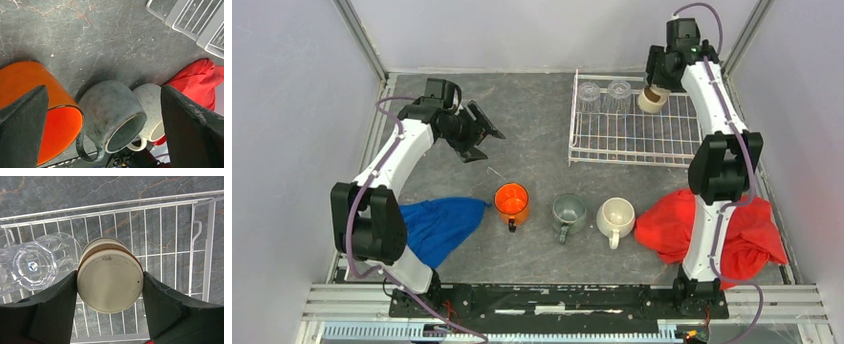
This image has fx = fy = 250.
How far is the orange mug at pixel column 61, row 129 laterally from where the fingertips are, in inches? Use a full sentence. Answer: The left-right offset of the orange mug at pixel column 61, row 129 with respect to the end effector is 2.0 inches left.
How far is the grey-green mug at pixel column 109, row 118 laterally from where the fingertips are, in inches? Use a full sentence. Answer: The left-right offset of the grey-green mug at pixel column 109, row 118 with respect to the end effector is 0.3 inches right.
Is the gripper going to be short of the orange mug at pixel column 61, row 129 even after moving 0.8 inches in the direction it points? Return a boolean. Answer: True
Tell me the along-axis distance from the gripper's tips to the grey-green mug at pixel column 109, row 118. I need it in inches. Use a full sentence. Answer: Along the tool axis, the grey-green mug at pixel column 109, row 118 sits beyond the tool tip by 2.8 inches.
